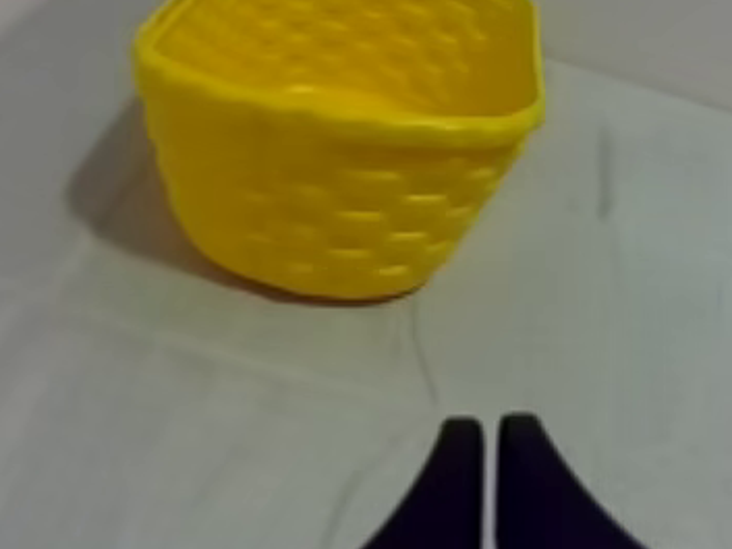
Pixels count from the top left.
Q: Tell me the distance from the camera to the yellow basket at x=336, y=112. In cm, please. A rough figure will do. Leave out the unit.
A: 31
Q: Which of the point at x=162, y=249 and the point at x=664, y=442 is at the greater distance from the camera?
A: point at x=162, y=249
Q: Checking: how far is the point at x=507, y=334 from my camera right now in cm? A rough figure will do. Leave out the unit.
A: 40
